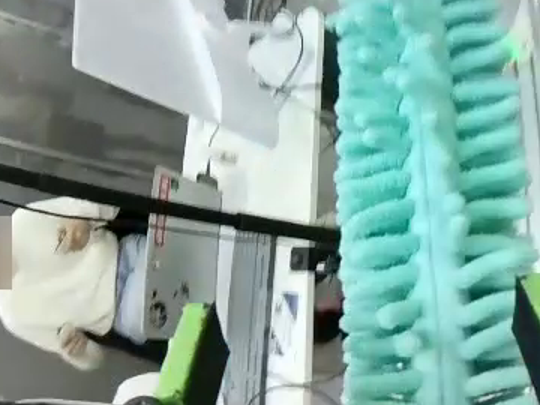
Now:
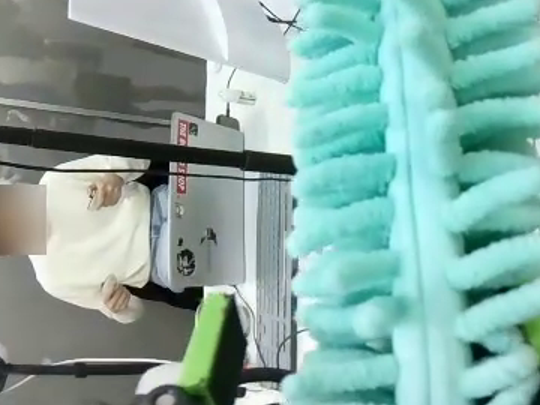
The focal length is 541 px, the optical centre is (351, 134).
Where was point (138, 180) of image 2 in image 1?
[107, 227]
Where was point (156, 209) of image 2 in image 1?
[124, 258]
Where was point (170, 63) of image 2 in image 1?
[143, 113]
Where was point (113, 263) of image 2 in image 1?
[76, 307]
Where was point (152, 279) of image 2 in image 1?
[114, 328]
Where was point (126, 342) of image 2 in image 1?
[83, 389]
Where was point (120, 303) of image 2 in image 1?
[77, 349]
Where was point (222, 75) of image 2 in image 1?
[204, 133]
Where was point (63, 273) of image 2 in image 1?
[25, 312]
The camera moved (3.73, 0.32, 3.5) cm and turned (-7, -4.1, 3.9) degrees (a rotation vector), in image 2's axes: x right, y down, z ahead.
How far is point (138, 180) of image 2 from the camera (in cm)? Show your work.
In image 1: (107, 227)
Lens distortion: too large to triangulate
Depth ≈ 174.5 cm
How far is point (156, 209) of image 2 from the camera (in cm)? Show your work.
In image 1: (124, 258)
Lens distortion: too large to triangulate
Depth ≈ 168.2 cm
